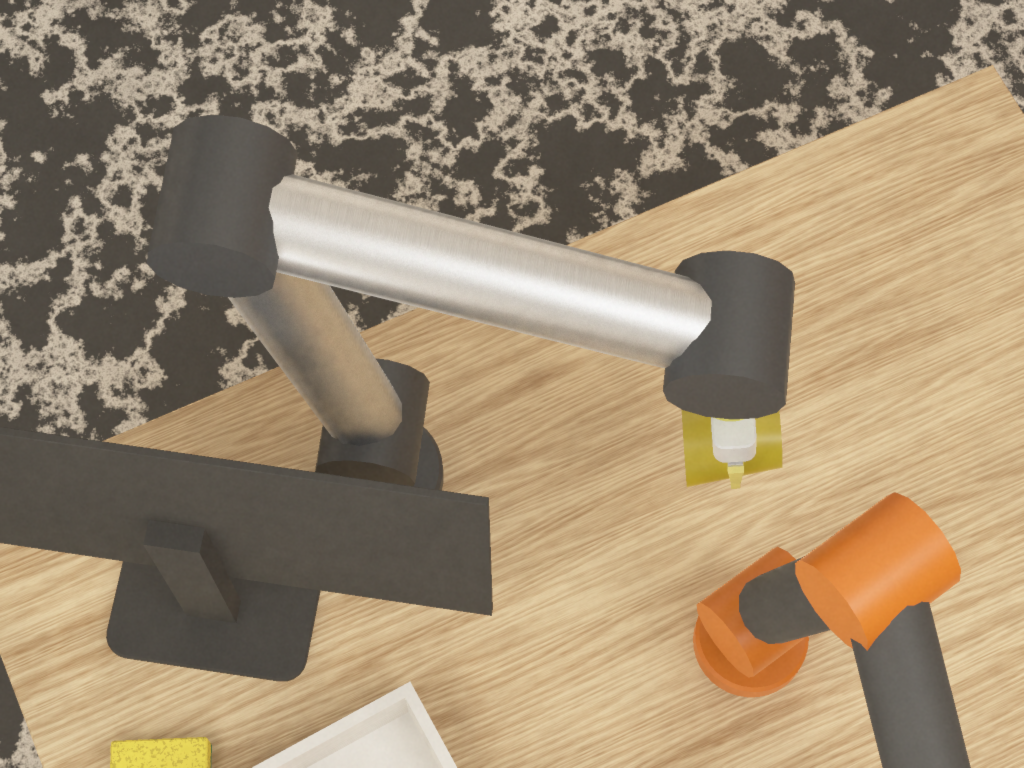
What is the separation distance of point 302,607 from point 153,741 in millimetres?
212

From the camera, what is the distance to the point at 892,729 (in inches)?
63.34

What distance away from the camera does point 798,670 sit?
210.6cm

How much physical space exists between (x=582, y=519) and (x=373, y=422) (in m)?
0.34

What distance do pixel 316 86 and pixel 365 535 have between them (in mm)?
1430

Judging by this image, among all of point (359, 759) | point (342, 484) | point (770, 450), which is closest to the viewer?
point (342, 484)

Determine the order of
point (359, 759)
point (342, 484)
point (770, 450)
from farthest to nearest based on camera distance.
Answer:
point (359, 759), point (770, 450), point (342, 484)

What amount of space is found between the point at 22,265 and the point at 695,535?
1.30 m

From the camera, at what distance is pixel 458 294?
1.61 m

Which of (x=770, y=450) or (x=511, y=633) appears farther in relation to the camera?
(x=511, y=633)

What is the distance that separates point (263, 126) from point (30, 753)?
1.45 m

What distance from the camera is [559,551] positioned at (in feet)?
7.14

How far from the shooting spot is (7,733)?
2.75 m

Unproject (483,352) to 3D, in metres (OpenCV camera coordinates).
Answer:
(-0.033, -0.036, 2.263)

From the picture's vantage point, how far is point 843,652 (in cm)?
213.6

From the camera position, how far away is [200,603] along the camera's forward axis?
2.08m

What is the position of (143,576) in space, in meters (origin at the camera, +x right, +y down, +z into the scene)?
(-0.403, 0.210, 2.157)

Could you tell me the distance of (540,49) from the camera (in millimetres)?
3145

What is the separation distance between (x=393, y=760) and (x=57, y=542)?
0.42 metres

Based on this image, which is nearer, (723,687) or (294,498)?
(294,498)

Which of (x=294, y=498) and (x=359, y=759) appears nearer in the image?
(x=294, y=498)

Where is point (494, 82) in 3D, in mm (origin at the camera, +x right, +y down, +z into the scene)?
(-28, -477, 3123)

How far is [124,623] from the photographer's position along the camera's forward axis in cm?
213.8
